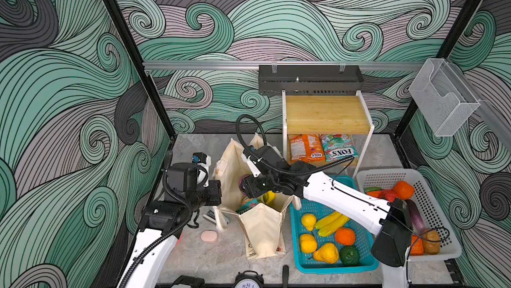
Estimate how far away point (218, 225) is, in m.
0.664
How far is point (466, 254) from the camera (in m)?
0.845
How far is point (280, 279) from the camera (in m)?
0.796
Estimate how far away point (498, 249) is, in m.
0.726
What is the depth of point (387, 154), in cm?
116.5
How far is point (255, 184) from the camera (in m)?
0.698
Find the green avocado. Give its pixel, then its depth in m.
(349, 256), 0.790 m
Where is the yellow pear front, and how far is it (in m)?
(328, 253), 0.794 m
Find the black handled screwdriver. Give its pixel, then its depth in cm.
(285, 273), 79.9 cm
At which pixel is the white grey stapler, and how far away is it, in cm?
(209, 215), 92.4 cm
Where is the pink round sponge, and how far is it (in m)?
(206, 236), 0.875 m
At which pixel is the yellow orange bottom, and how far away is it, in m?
(308, 244), 0.820 m
